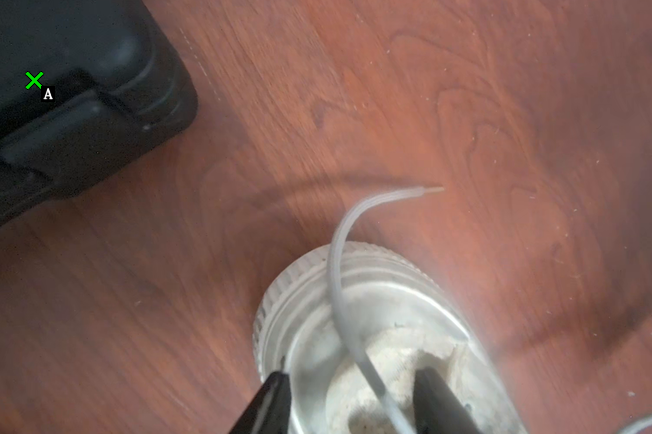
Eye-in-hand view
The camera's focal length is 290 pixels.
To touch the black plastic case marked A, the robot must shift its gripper 8.5 cm to the left, 8.3 cm up and 2.2 cm forward.
